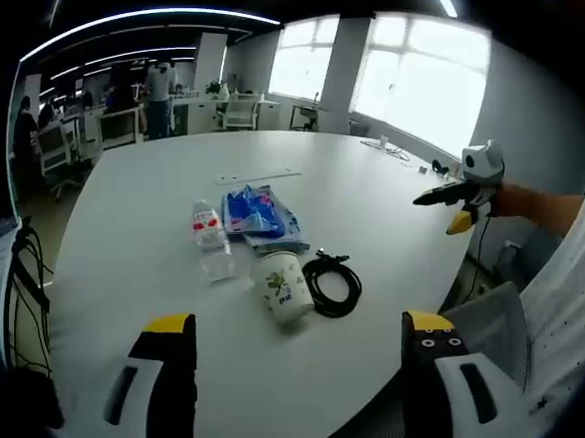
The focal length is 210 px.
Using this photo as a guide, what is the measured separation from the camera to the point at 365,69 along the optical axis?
7.643ft

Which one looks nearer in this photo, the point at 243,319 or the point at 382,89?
the point at 243,319

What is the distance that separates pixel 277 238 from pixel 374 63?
3.08 meters

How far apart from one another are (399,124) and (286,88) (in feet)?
8.38

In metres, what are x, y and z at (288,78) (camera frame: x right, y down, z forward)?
(-0.103, -2.874, 3.589)

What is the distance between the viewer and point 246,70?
4583 mm

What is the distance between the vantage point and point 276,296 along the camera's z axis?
0.25 metres

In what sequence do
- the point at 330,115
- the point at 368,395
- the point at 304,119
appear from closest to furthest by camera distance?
the point at 368,395, the point at 330,115, the point at 304,119

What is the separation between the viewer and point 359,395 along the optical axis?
18.4 centimetres

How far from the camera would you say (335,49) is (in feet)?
8.17

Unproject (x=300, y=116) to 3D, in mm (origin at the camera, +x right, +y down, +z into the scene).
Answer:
(123, -1697, 3202)

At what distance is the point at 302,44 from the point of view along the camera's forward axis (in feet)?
9.95

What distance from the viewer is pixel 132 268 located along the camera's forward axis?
0.904 ft

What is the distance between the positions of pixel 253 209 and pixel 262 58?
5358 millimetres

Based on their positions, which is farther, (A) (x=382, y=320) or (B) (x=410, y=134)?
(B) (x=410, y=134)

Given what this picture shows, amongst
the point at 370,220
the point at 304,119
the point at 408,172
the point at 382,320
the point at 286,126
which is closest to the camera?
the point at 382,320

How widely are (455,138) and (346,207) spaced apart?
220.5 cm

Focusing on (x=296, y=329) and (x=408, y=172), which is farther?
(x=408, y=172)

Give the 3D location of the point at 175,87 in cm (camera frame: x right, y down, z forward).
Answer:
(-155.4, -174.9, 205.7)

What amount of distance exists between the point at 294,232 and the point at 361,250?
5.79 inches

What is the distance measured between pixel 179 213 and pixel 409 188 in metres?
0.89

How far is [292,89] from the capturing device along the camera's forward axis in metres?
3.59

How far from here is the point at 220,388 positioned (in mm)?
172
